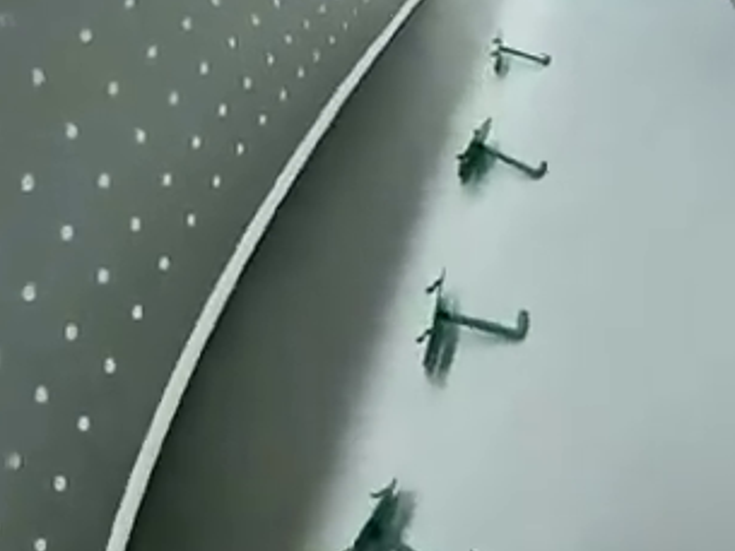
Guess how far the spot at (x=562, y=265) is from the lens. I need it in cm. Depth: 23.1 centimetres.
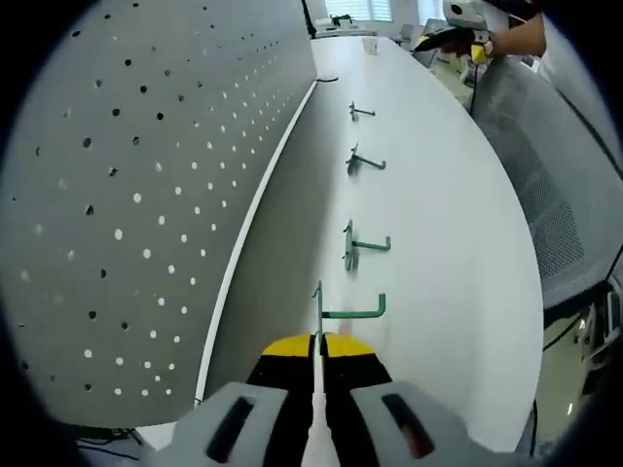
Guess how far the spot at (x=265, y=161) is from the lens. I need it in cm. Depth: 24.8 centimetres.
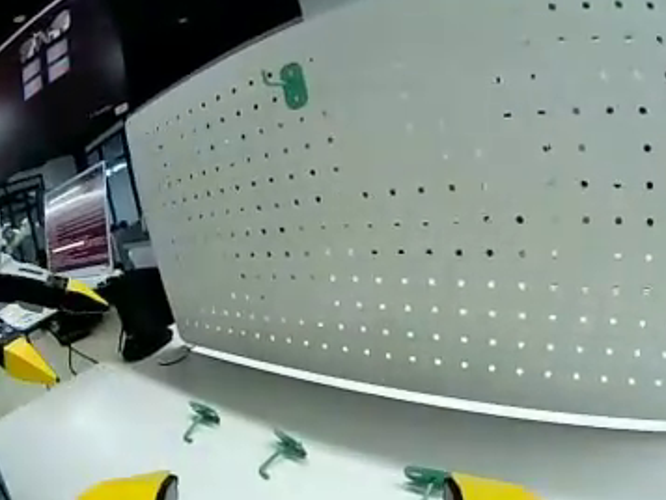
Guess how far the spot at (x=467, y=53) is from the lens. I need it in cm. Depth: 25.5 centimetres.
